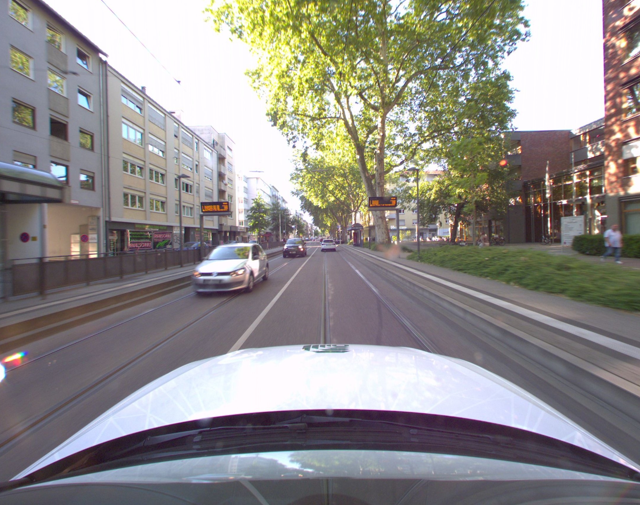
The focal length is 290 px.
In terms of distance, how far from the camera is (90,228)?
68.4 ft

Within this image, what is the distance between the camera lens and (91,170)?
19.9 meters

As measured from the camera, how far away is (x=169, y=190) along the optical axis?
29.6 meters

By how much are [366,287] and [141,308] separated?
5.89m

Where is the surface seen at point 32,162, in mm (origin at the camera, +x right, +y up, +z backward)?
(-16180, 5035, -15927)

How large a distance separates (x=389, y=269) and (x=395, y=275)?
3.07 ft

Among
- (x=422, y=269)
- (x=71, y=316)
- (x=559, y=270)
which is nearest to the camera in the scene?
(x=71, y=316)

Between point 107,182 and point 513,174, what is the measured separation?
1685 inches

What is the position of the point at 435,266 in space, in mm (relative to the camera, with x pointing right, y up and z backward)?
(4588, -528, -11369)

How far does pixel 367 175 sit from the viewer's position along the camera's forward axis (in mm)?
25070

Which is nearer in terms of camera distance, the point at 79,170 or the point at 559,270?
the point at 559,270

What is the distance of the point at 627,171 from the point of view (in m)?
15.1

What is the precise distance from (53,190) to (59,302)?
2.41m

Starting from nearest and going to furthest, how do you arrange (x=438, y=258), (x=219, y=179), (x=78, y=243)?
(x=438, y=258) < (x=78, y=243) < (x=219, y=179)

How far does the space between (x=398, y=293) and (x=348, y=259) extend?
39.8ft

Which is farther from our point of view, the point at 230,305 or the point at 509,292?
the point at 230,305

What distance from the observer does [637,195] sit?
1470 cm

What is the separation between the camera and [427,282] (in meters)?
7.28

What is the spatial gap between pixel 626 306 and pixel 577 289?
0.85 metres

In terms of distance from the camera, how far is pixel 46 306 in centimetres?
576

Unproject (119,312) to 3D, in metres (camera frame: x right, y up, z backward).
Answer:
(-4.39, -1.29, -6.36)

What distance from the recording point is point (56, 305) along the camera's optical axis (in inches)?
226

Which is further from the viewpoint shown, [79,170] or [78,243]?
[78,243]
